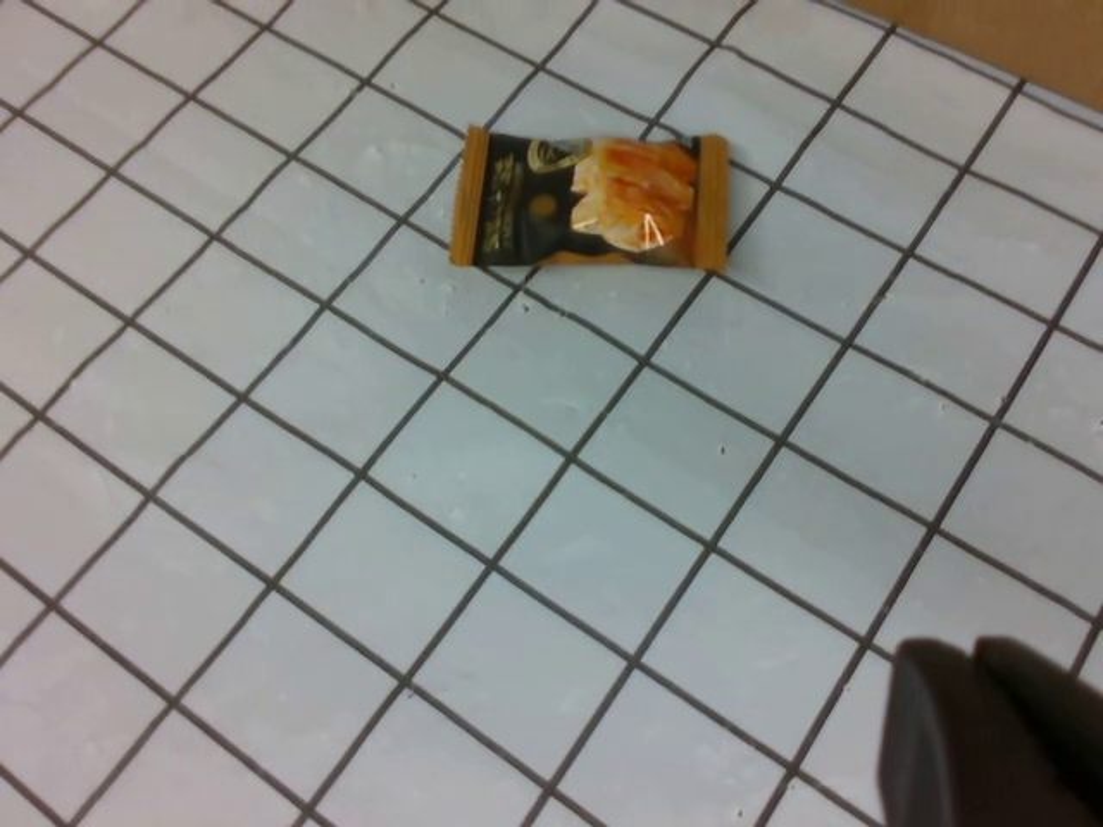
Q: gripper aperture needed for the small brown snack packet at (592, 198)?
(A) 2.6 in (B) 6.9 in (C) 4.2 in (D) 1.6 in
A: D
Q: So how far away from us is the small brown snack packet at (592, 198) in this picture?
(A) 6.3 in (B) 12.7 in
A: B
